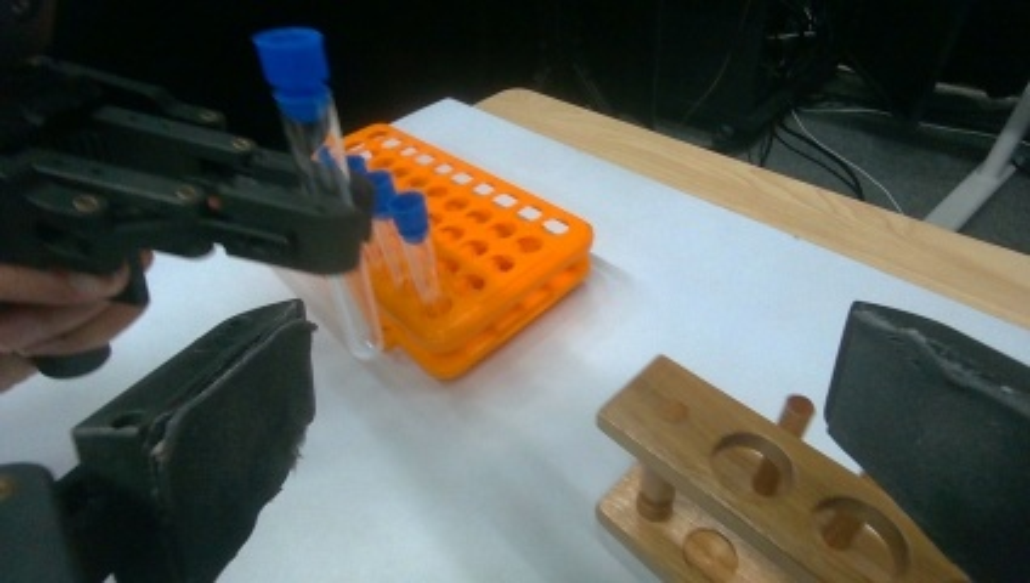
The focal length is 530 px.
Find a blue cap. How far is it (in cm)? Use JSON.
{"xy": [290, 52], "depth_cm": 13.0}
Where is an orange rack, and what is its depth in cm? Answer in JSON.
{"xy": [513, 241], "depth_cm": 30.9}
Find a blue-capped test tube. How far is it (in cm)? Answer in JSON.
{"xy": [409, 212], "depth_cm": 22.2}
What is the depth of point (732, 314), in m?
0.310
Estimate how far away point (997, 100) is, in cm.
166.2
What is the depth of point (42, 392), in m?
0.329
